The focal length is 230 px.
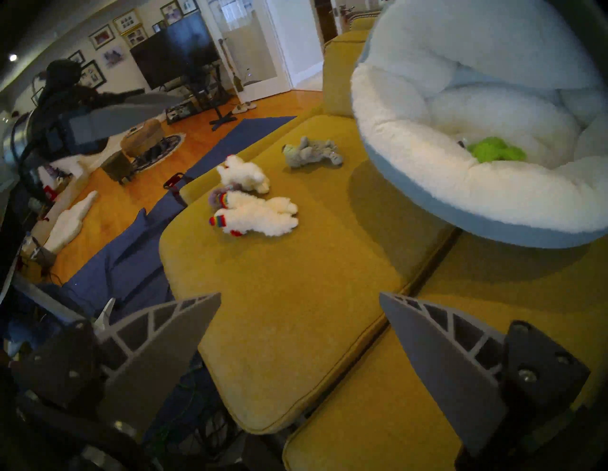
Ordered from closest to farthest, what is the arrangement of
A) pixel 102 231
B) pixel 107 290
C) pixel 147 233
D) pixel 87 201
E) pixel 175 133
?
1. pixel 107 290
2. pixel 147 233
3. pixel 102 231
4. pixel 87 201
5. pixel 175 133

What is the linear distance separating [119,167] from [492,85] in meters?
3.530

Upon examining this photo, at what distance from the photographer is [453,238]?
0.387 meters

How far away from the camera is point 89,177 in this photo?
11.805ft

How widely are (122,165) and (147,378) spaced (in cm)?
350.1

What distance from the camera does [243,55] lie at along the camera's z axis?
9.787ft

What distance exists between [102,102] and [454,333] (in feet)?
1.189

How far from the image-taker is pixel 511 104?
31.1cm

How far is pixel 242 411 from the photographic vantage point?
31.2cm

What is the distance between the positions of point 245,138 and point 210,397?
2259mm

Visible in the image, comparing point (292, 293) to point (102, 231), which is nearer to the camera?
point (292, 293)

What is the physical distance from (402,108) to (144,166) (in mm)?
3431

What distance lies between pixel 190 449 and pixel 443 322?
1.099m

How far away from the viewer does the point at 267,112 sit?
2824 mm

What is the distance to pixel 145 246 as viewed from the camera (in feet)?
5.603

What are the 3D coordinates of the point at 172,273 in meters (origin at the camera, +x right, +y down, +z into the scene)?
(-0.298, 0.096, 0.515)

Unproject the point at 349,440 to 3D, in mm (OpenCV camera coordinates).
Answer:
(58, 245, 235)

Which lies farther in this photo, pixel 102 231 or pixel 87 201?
pixel 87 201

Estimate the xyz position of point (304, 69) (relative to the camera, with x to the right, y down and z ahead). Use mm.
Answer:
(63, -2399, 3186)

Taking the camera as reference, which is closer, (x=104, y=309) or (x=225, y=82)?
(x=104, y=309)

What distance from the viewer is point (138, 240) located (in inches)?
68.69

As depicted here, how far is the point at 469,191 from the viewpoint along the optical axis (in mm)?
249

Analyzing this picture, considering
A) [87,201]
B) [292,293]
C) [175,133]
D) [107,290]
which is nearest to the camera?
[292,293]
